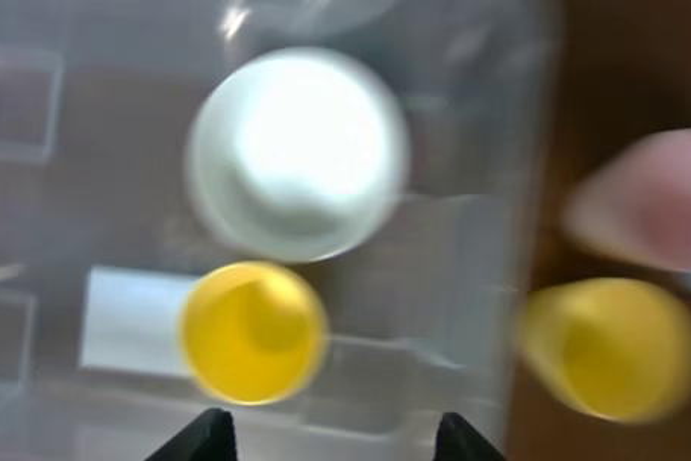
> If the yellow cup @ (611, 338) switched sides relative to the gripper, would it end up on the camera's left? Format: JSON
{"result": "yes"}
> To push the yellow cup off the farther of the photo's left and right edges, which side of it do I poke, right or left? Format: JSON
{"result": "right"}
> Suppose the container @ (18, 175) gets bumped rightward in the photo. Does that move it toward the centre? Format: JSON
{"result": "yes"}
